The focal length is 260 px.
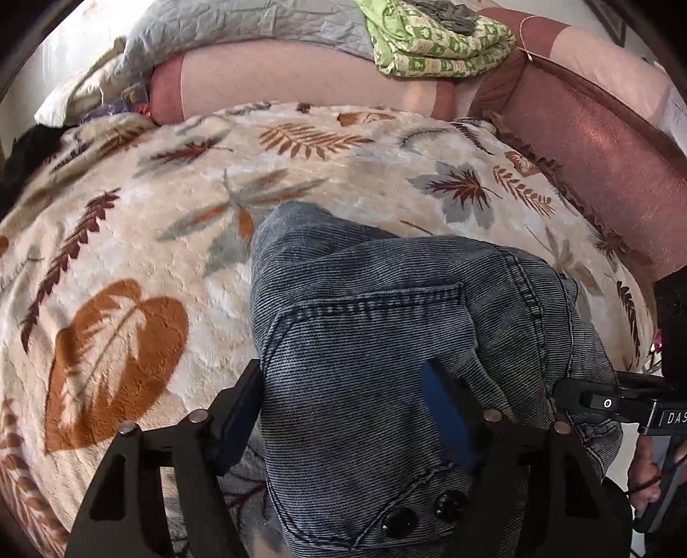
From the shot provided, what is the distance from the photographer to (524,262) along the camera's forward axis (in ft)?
0.437

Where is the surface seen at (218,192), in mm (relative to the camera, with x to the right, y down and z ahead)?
(-123, -102, 226)

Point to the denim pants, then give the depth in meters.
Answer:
(387, 344), 0.104 meters

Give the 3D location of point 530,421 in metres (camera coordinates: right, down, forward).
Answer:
(0.078, 0.053, 0.079)

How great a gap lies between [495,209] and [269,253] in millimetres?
292

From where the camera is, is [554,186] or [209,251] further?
[554,186]

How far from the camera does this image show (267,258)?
0.421ft

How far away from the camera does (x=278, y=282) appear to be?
11.8cm

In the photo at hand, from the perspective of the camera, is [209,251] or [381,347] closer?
[381,347]

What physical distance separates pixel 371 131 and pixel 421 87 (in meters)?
0.331

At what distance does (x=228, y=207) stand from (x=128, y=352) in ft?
0.496

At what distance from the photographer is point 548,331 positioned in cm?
10.6

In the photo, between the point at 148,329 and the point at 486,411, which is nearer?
the point at 486,411

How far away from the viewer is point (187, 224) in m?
0.195

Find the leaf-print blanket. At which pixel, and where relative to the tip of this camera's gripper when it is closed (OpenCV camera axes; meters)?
(129, 215), offset (-0.216, -0.115, 0.063)

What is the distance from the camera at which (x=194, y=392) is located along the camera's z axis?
116 mm

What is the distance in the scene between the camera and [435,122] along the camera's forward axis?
517 millimetres

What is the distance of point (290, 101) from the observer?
459 mm

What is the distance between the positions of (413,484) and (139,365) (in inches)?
6.02
